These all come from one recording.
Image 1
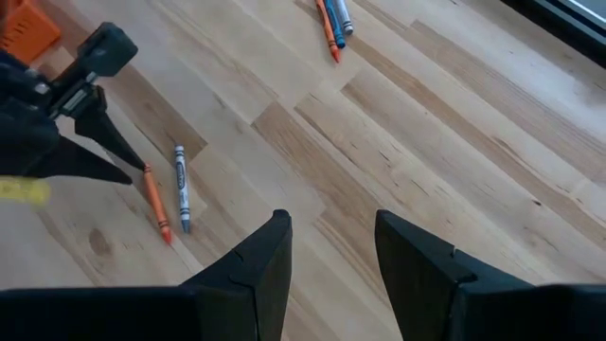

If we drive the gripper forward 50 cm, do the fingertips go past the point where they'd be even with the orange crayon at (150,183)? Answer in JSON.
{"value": true}
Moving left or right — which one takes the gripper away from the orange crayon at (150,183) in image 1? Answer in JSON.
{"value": "right"}
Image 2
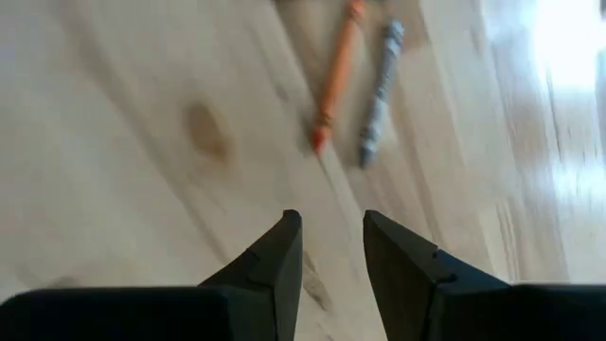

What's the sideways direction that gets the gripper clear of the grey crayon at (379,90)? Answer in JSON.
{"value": "left"}
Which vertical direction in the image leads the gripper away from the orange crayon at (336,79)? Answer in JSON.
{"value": "down"}
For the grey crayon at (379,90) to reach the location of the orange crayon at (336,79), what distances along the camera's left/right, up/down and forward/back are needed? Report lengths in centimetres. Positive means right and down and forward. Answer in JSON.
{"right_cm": -2.8, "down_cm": -0.3, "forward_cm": -1.1}
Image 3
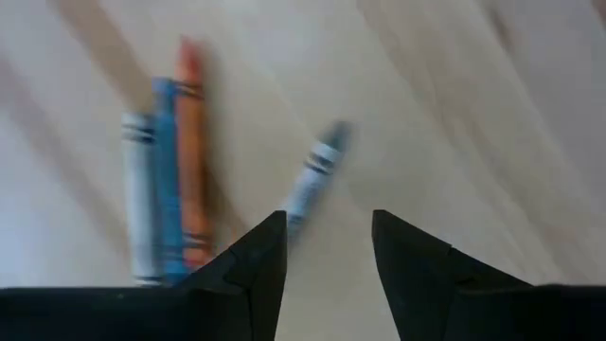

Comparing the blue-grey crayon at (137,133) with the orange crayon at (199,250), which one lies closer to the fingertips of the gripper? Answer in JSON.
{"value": "orange crayon"}
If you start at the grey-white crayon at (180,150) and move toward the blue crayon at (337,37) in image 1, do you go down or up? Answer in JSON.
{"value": "up"}
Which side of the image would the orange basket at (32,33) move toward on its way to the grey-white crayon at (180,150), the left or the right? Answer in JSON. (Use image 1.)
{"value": "right"}
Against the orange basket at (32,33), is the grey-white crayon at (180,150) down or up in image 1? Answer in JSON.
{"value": "down"}
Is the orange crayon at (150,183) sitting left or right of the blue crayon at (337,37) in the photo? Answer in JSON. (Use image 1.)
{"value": "left"}
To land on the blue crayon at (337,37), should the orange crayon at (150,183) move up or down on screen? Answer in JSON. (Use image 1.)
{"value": "up"}
